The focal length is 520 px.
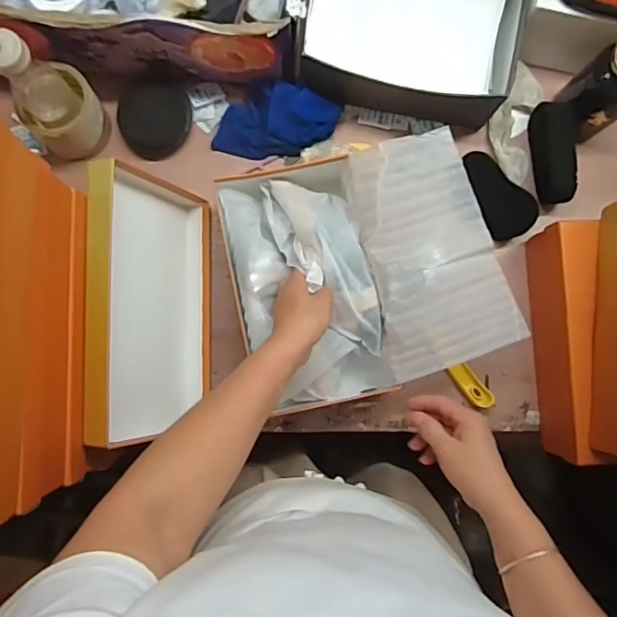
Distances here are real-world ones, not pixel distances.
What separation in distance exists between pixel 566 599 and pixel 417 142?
48.3cm

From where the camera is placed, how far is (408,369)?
59.7 centimetres

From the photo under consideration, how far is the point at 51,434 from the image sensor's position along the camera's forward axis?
17.98 inches

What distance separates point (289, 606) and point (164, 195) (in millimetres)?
522

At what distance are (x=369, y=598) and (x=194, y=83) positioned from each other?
0.633 metres

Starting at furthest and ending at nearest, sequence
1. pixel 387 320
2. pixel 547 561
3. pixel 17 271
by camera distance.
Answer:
1. pixel 387 320
2. pixel 547 561
3. pixel 17 271

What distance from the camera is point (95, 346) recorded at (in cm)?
54.5

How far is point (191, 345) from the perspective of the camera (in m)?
0.677

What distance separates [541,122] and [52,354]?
0.640m

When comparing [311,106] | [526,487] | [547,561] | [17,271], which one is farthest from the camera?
[526,487]

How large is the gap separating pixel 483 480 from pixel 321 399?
0.212m

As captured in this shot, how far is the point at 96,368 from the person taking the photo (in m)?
0.544

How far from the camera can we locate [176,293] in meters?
0.670

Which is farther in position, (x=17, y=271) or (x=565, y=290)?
(x=565, y=290)

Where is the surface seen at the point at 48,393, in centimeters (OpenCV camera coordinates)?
(-22.5, 7.4, 45.1)

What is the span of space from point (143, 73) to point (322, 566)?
0.619 m

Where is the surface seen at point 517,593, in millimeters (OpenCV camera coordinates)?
(183, 250, 452)

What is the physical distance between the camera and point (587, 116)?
67.2 cm

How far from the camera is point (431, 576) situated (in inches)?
13.32

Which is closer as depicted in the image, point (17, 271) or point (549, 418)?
point (17, 271)

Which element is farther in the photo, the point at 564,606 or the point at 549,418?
the point at 549,418

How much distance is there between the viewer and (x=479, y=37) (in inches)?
26.47

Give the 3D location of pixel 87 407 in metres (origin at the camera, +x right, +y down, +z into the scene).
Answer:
(-0.225, 0.101, 0.528)
